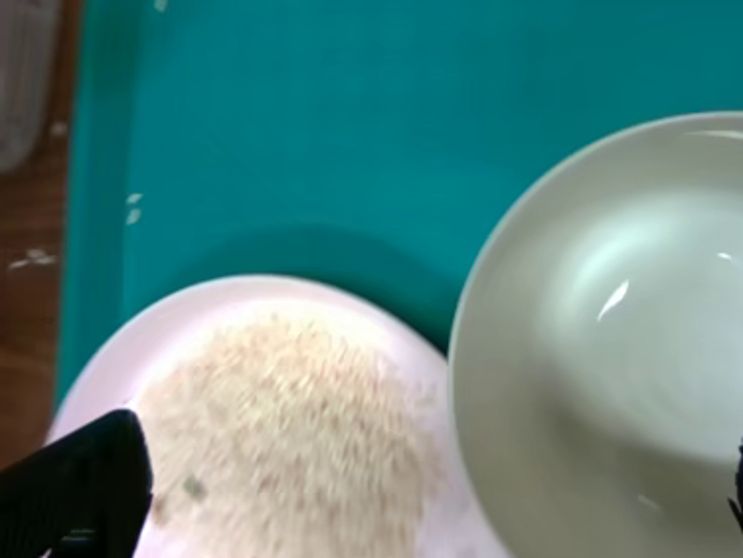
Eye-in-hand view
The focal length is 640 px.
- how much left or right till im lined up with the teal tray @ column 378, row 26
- Probably 2.2 cm left.
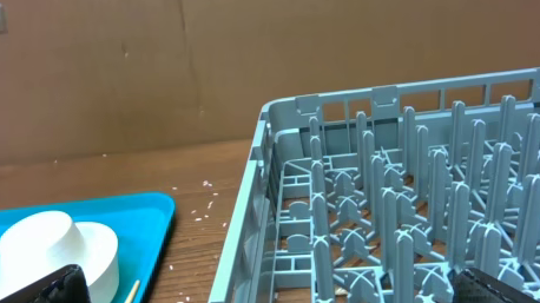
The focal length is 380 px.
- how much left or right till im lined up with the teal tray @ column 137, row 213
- Probably 16.6 cm left.
